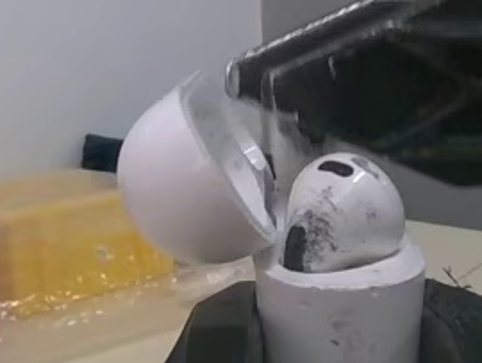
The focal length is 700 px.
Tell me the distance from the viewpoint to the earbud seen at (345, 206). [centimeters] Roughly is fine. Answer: approximately 8 centimeters
